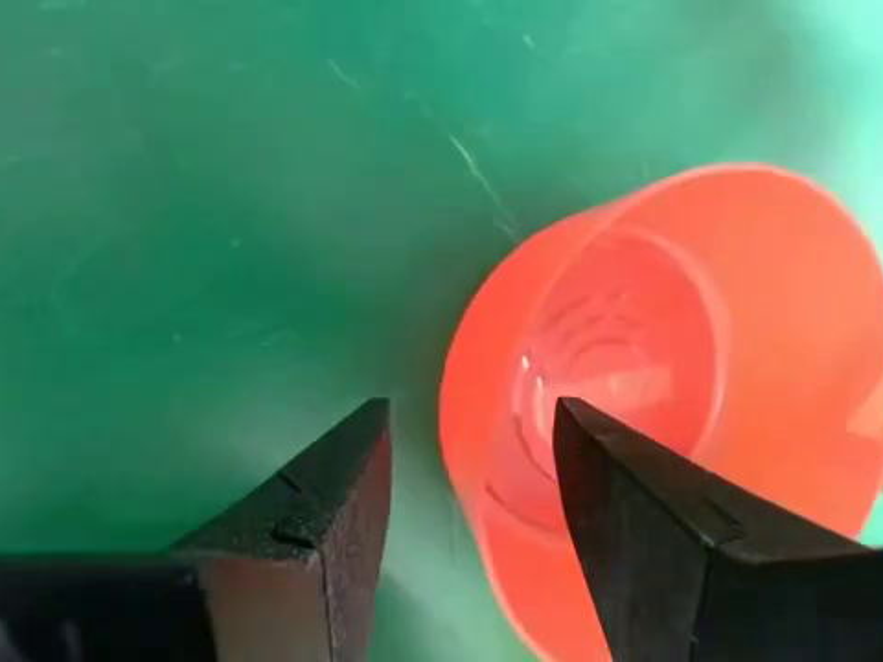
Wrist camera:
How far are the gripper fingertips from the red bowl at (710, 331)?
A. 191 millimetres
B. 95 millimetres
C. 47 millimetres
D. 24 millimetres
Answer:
B. 95 millimetres
